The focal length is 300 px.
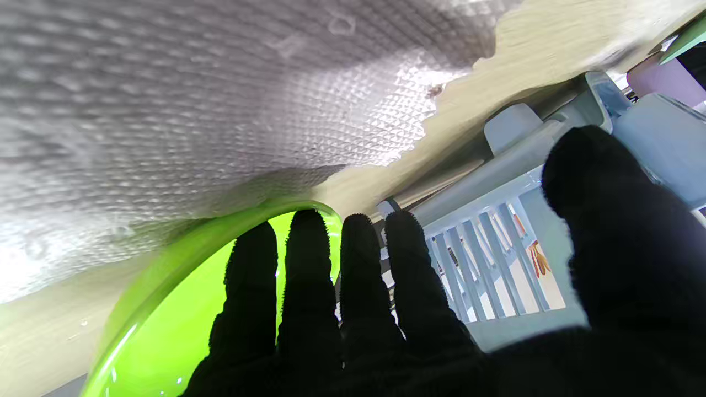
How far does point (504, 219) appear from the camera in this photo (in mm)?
249

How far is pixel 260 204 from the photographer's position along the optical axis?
5.71 inches

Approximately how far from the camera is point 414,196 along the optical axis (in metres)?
0.453

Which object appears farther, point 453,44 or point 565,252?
point 565,252

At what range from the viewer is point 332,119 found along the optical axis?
11.1cm

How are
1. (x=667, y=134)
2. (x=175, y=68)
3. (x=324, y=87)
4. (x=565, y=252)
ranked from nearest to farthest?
(x=175, y=68) → (x=324, y=87) → (x=565, y=252) → (x=667, y=134)

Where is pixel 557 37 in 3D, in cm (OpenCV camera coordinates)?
(11.0, -8.8, 16.6)

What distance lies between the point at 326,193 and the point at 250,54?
0.157 m

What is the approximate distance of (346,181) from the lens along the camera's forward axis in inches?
8.53

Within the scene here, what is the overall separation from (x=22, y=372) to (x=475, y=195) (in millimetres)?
391

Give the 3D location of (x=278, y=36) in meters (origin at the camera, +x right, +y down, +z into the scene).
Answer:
(-0.017, -0.035, 0.065)

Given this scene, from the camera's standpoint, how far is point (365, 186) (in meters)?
0.262

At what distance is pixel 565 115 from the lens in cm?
28.3

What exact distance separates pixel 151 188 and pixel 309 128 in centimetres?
5.4

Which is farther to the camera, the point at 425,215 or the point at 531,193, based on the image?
the point at 425,215

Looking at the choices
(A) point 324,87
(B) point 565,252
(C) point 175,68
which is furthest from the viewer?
(B) point 565,252

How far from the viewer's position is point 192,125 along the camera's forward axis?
7.7 centimetres

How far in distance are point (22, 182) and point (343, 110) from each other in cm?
8.6

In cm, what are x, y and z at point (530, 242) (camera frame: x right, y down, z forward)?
(13.2, 3.6, 23.1)

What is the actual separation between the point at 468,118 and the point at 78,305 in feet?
0.897

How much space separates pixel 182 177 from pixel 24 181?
3.6cm

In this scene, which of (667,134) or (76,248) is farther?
(667,134)

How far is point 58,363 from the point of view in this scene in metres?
0.268
